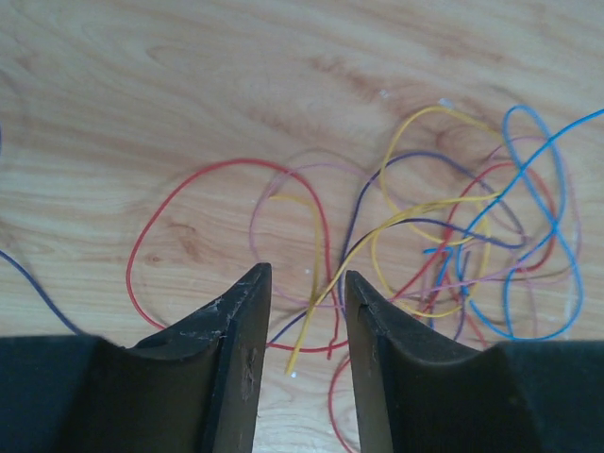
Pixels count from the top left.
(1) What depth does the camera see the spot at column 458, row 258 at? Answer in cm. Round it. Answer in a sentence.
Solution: It's 23 cm away.
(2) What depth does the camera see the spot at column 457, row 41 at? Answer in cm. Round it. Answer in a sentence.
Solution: I'd estimate 22 cm.
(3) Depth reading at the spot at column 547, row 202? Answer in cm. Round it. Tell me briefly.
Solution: Somewhere near 24 cm.
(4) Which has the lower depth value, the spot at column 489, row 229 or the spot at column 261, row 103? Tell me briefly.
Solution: Closer: the spot at column 261, row 103
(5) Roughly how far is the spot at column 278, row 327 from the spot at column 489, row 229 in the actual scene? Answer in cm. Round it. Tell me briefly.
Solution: Roughly 15 cm in a straight line.
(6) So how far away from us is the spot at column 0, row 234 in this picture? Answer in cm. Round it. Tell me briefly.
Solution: Around 18 cm.
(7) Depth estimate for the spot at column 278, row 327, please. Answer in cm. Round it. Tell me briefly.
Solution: Roughly 21 cm from the viewpoint.
